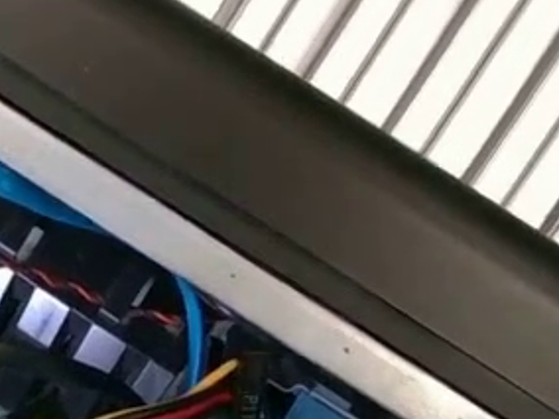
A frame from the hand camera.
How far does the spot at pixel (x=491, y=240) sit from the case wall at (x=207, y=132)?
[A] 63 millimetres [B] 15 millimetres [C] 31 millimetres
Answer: A
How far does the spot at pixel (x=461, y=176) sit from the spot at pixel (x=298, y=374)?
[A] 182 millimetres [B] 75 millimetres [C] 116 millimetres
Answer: A
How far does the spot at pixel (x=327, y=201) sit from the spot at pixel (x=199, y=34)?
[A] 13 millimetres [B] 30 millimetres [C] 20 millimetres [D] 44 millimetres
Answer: D
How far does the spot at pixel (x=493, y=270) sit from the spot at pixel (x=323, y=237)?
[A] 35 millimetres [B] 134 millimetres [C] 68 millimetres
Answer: A
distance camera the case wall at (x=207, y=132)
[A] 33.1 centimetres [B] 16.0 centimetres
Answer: B
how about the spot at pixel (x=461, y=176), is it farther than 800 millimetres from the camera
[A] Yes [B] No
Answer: B
